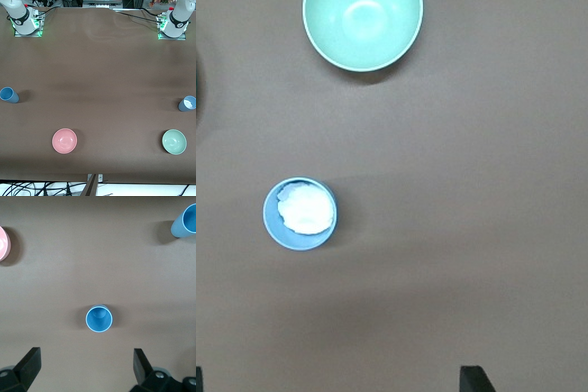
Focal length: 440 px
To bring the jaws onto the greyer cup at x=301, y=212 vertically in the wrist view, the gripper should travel 0.030 metres up.
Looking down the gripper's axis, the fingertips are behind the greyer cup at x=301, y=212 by 0.367 metres.
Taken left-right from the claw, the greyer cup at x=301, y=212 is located 0.060 metres left.
